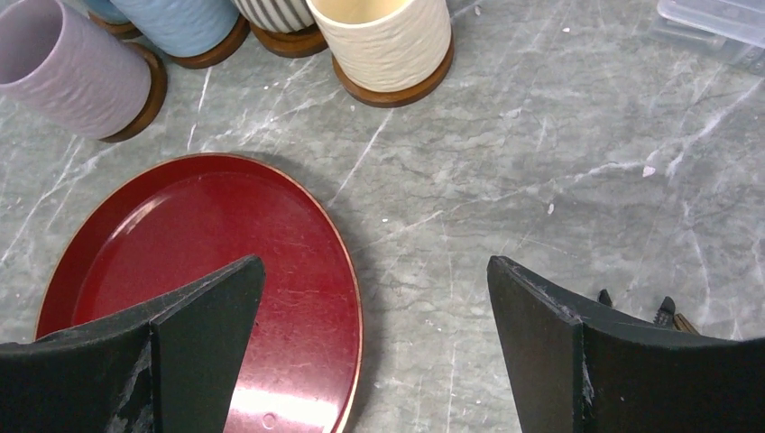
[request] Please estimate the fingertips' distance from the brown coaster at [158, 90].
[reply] About 36.5 cm
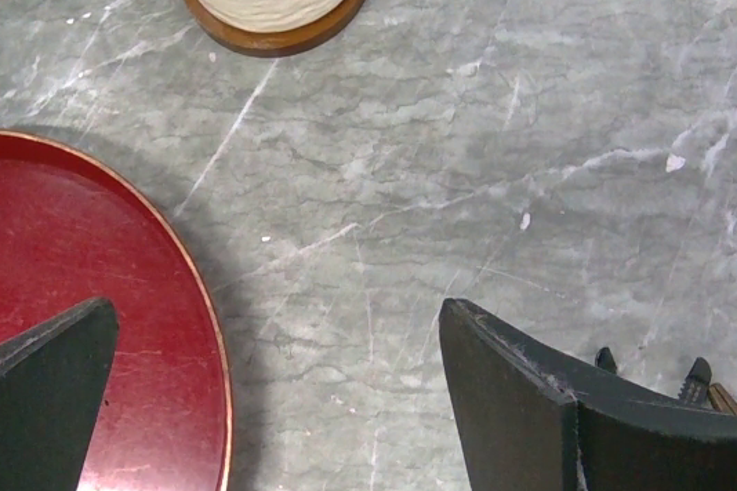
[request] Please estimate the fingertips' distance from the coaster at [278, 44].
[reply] About 20.5 cm
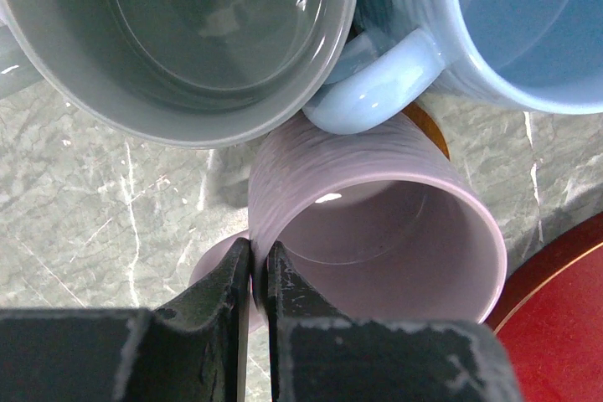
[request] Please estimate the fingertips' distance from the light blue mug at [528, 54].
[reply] About 14.4 cm
